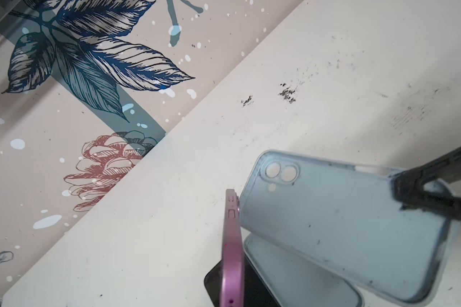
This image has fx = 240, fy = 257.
- If you faced the camera, which of your ears, right or left, would be farther from the pale blue case at <329, 213>?
- Right
- Gust hitting the pale blue case at <329, 213> on its centre-facing side: would it move left or right in the photo?
- Right
